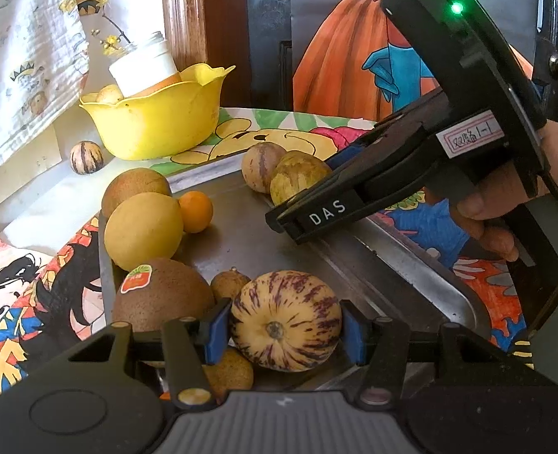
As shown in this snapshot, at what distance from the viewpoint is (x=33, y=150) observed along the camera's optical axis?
0.997 ft

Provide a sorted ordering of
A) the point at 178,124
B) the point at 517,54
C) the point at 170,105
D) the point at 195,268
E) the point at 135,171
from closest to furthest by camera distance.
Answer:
1. the point at 195,268
2. the point at 135,171
3. the point at 170,105
4. the point at 178,124
5. the point at 517,54

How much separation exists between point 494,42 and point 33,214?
17.42 inches

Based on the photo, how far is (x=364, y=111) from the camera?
67.2 cm

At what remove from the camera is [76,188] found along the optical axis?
1.119 feet

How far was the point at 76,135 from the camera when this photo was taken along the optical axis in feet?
1.24

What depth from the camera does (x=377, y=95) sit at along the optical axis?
25.25 inches

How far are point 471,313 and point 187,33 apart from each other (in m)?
0.54

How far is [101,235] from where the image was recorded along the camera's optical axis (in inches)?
9.24

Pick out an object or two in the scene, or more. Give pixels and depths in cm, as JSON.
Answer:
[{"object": "steel tray", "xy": [283, 259], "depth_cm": 21.9}, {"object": "pear", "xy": [300, 180], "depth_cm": 21.5}]

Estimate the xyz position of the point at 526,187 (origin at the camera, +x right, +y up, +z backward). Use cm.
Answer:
(8.2, 1.4, -7.8)

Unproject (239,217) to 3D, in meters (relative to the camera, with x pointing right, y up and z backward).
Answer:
(-0.034, 0.008, -0.262)

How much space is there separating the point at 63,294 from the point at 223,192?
17.5 cm

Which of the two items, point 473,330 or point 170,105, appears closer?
point 473,330

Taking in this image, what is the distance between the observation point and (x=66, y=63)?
0.30 meters

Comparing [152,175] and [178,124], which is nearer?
[152,175]

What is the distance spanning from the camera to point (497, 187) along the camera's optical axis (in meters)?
0.12

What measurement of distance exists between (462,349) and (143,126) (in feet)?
1.17
